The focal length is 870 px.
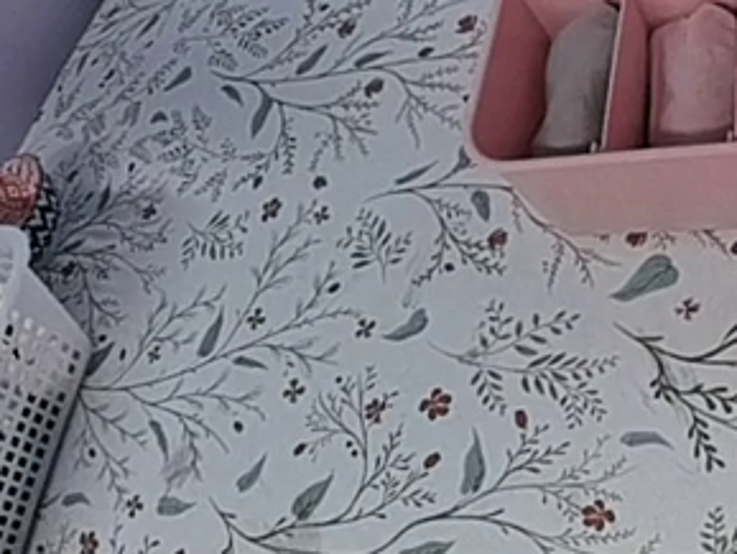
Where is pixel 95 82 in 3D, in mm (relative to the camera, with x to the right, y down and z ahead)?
(-265, -180, 798)

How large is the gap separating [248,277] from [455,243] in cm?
14.7

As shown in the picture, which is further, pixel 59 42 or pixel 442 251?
pixel 59 42

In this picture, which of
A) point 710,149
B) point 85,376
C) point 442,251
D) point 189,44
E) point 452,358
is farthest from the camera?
point 189,44

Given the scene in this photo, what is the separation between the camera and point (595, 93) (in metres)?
0.390

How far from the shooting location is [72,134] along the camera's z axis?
30.47 inches

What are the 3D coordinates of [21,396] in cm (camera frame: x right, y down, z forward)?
(-22.4, 8.1, 53.3)

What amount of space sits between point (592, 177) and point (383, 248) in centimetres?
16.8

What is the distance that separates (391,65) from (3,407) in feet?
1.107

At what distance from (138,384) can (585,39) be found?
14.02 inches

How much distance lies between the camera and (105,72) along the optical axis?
31.25 inches

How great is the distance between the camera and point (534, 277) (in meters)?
0.435

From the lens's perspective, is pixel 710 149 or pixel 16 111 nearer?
pixel 710 149

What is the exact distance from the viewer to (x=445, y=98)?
52.6 cm

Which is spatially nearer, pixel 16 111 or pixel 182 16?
pixel 182 16

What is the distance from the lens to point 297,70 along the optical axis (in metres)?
0.623

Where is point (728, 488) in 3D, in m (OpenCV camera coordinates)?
(0.146, 0.091, 0.334)

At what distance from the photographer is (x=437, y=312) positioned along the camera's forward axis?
18.03 inches

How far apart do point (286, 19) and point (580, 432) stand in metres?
0.422

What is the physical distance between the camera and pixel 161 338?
571 mm

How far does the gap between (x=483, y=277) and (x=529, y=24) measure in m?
0.133

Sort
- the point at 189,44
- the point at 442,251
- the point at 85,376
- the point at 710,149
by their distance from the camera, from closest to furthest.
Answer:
the point at 710,149, the point at 442,251, the point at 85,376, the point at 189,44

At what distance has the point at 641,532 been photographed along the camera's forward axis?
1.139 ft
